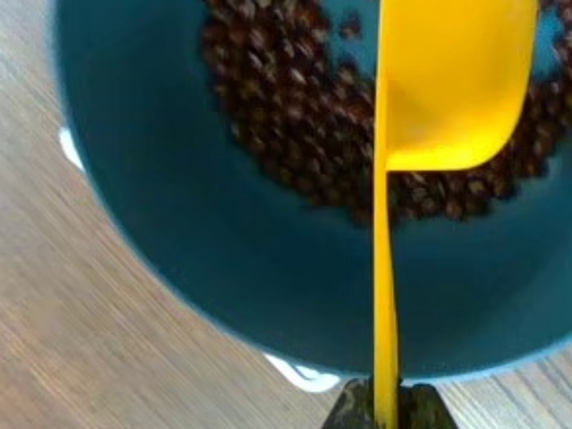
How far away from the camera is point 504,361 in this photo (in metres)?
0.15

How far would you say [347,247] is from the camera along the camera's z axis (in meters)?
0.21

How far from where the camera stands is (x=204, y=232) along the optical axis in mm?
197

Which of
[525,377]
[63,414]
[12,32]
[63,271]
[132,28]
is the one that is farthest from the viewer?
[63,414]

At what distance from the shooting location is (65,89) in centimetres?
17.4

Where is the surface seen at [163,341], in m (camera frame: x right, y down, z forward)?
(-0.054, 0.058, 0.308)

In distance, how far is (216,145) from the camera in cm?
21.8

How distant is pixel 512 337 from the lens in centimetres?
16.1

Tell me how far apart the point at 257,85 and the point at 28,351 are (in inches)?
7.65

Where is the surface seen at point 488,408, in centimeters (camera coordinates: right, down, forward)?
(8.8, 8.4, 26.8)

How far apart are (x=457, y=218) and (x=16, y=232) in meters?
0.21

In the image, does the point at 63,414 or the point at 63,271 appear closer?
the point at 63,271

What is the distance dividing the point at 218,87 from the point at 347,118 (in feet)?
0.14

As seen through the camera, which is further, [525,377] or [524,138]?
[525,377]

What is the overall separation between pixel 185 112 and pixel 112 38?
0.03m

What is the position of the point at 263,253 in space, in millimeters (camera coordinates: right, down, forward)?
(-6, 12, 205)

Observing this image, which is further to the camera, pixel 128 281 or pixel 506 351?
pixel 128 281

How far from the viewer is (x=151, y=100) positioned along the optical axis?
19.8cm

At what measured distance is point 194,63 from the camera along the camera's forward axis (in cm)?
21.3

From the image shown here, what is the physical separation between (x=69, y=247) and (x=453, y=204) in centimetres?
18.4

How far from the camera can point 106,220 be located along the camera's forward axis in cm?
30.1

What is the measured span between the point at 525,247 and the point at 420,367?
5.5 cm

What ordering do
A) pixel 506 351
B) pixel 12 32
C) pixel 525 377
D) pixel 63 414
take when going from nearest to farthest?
1. pixel 506 351
2. pixel 525 377
3. pixel 12 32
4. pixel 63 414
